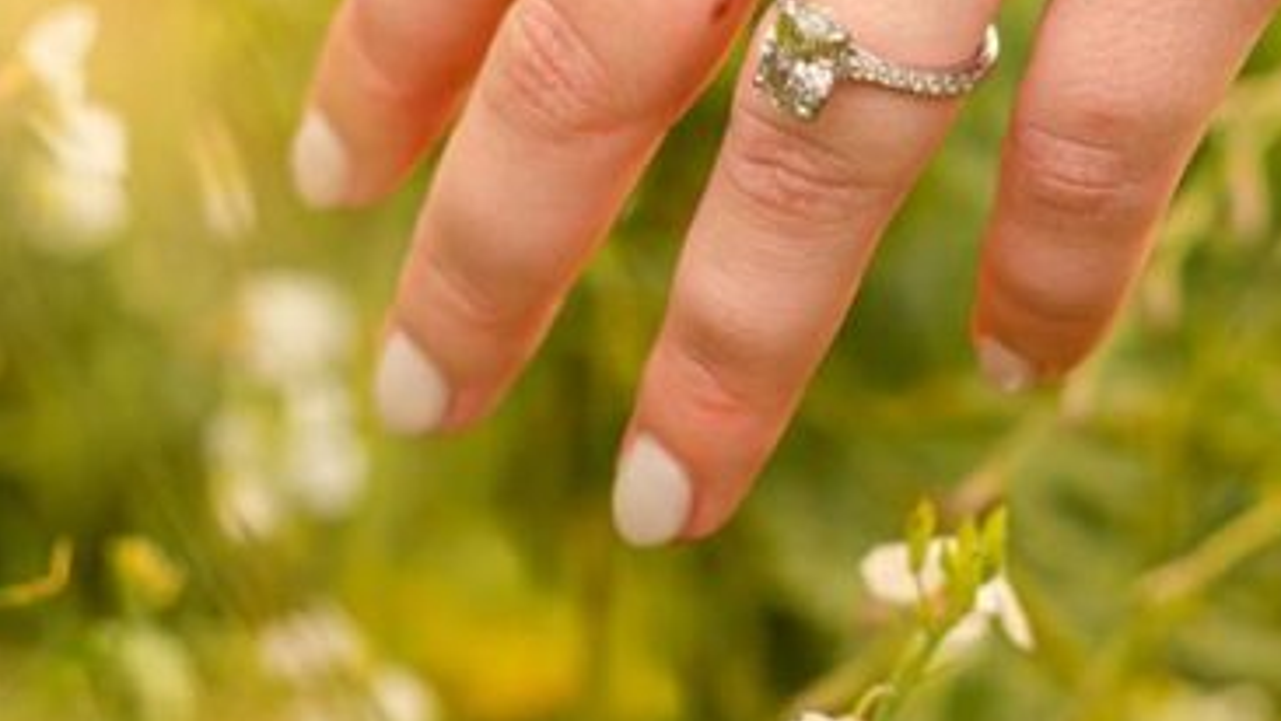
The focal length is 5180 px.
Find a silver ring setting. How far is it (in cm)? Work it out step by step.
Position in the image: (845, 61)
Edges: (761, 43), (985, 75)
Apparent size = sqrt((985 - 761)^2 + (75 - 43)^2) = 226 px
Real size ≈ 2.3 cm
Depth = focal length * real size / apparent size = 5180 * 2.3 / 226 = 52.7 cm
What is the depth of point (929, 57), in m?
0.53
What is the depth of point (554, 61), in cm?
55.2
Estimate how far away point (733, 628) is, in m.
0.72
